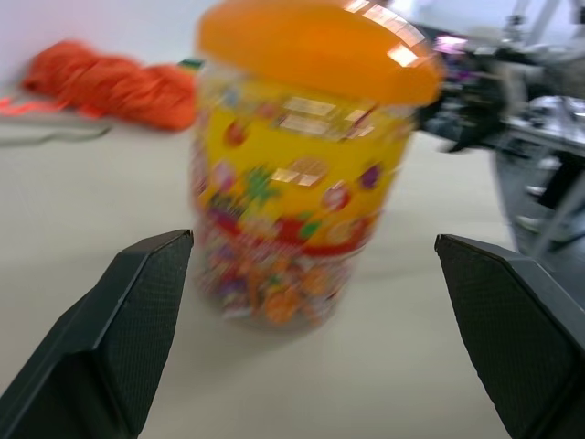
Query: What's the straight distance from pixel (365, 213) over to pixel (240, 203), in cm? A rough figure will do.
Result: 7 cm
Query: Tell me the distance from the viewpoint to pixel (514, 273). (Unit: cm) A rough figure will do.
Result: 7 cm
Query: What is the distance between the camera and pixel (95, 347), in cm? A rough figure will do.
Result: 6 cm
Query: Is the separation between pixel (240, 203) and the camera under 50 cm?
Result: yes
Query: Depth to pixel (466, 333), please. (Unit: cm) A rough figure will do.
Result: 8 cm
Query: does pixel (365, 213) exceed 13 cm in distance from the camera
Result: yes
